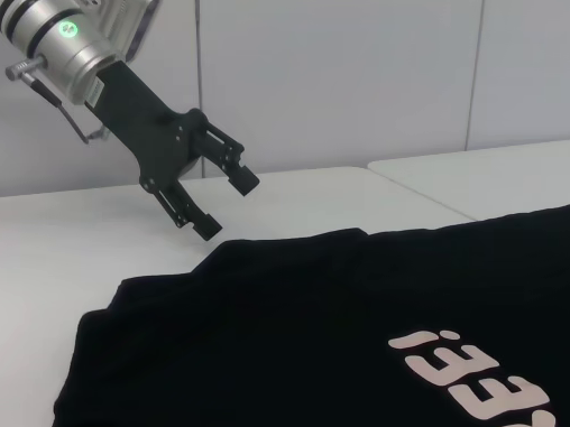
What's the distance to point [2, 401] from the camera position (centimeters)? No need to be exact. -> 39 cm
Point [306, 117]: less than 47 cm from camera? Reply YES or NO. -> NO
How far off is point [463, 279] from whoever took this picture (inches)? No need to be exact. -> 22 in
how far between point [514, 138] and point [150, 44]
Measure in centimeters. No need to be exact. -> 56 cm
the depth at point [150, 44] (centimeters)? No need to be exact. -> 78 cm
